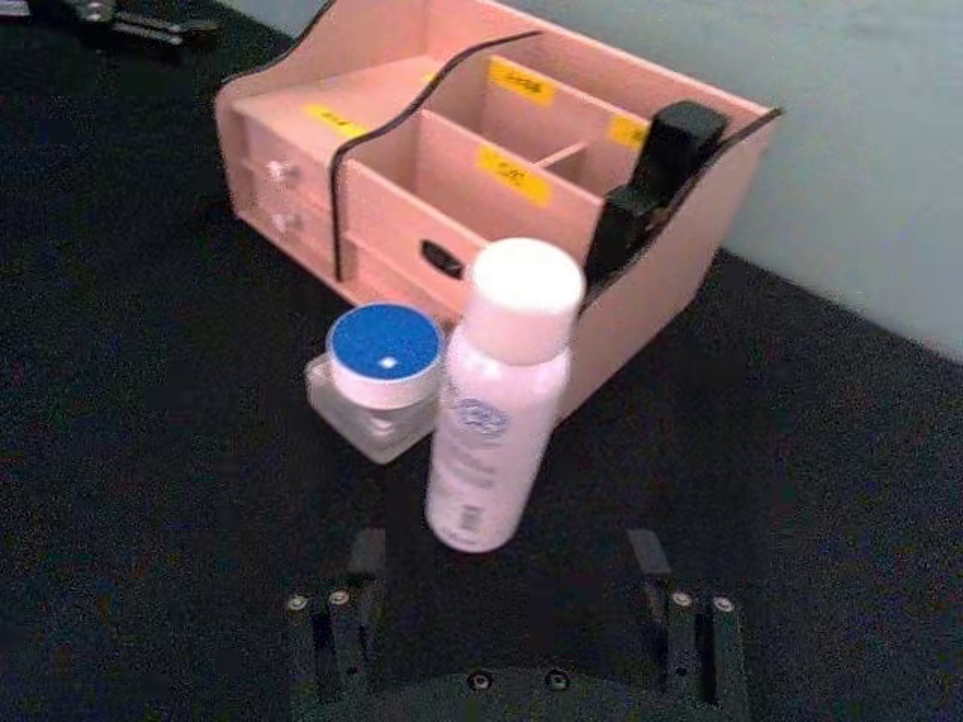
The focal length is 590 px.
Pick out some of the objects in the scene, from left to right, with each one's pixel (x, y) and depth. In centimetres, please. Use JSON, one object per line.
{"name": "jar with blue lid", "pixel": [376, 382], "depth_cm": 25.8}
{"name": "pink wooden desk organizer", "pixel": [390, 127], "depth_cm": 33.6}
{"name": "black metal tool", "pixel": [682, 137], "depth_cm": 26.5}

